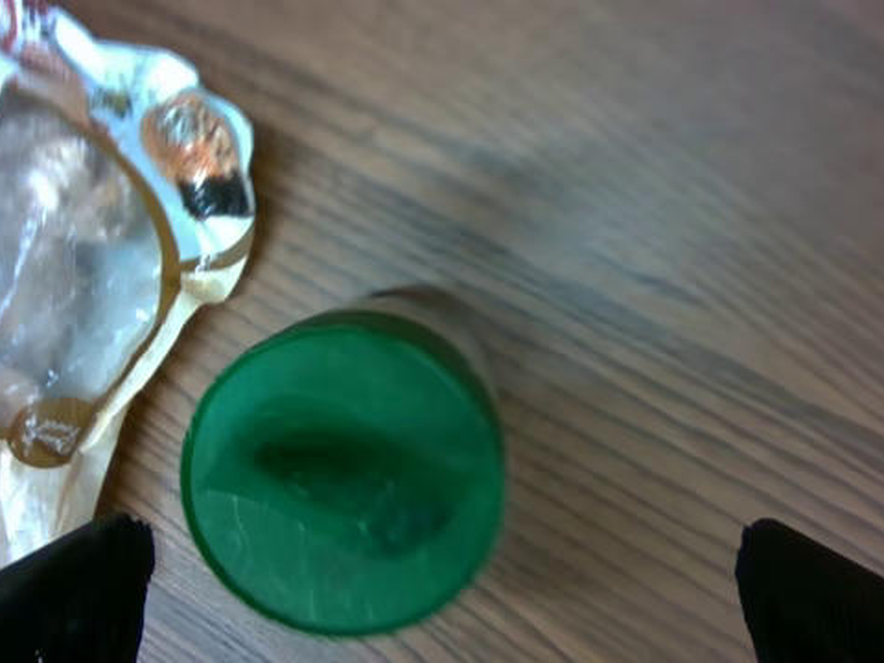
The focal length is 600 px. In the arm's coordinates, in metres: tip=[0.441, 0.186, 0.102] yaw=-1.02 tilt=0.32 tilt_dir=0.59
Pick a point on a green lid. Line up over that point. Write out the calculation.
Green lid: pixel (343, 461)
Spot straight below the gripper: (456, 496)
Gap right in the picture ~ -0.022 m
Gap up in the picture ~ 0.006 m
Picture right, in the arm's axes = (cos(yaw), sin(yaw)) = (cos(-1.02), sin(-1.02)) = (0.523, -0.852)
Picture up, in the arm's axes = (-sin(yaw), cos(yaw)) = (0.852, 0.523)
Move = gap right * picture right + gap up * picture up = -0.022 * (0.523, -0.852) + 0.006 * (0.852, 0.523) = (-0.006, 0.022) m
Goal = tip + move = (0.441, 0.186) + (-0.006, 0.022) = (0.435, 0.208) m
Length of the move = sqrt((-0.006)**2 + 0.022**2) = 0.023 m
Lined up to begin with (within 0.02 m)? 0.023 >= 0.02, so no
